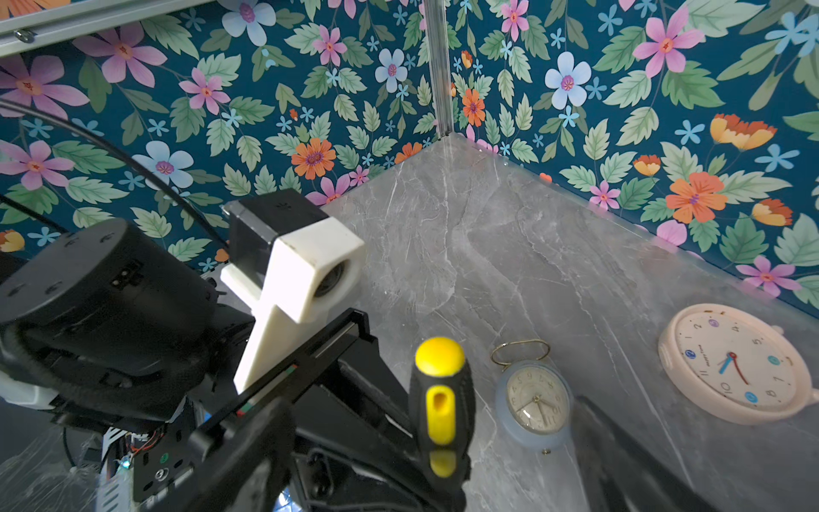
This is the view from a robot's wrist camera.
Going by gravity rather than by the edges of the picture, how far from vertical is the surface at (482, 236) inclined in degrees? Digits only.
90
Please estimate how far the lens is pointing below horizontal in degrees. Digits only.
48
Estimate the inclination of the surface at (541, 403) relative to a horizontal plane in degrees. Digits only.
4
